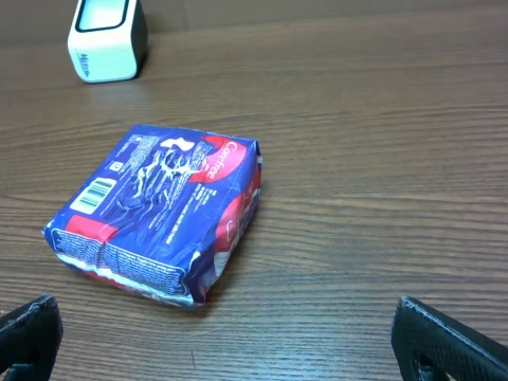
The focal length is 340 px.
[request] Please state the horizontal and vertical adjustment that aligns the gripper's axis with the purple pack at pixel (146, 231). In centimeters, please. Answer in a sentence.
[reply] The sideways and vertical offset from the gripper's axis to the purple pack at pixel (146, 231) is 4.9 cm to the left and 4.2 cm down.
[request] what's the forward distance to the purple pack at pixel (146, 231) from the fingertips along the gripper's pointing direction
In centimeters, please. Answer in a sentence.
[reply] Depth-wise, along the approach, the purple pack at pixel (146, 231) lies in front of the fingers by 11.3 cm.
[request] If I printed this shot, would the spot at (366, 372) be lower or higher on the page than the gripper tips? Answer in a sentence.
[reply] In the shot, the spot at (366, 372) appears lower than the gripper tips.
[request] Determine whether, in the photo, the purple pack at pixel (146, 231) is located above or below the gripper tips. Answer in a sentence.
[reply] The purple pack at pixel (146, 231) appears above the gripper tips in the photo.
